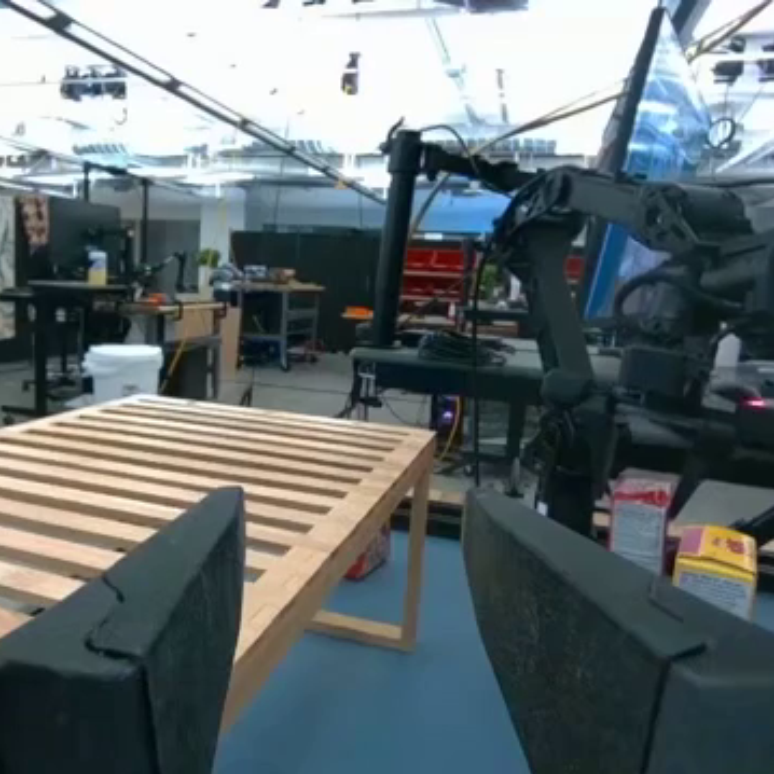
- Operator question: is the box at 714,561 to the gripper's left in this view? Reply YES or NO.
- NO
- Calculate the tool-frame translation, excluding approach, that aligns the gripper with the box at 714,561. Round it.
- 24 centimeters to the right; 18 centimeters down.
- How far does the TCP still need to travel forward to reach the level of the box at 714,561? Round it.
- About 25 centimeters.
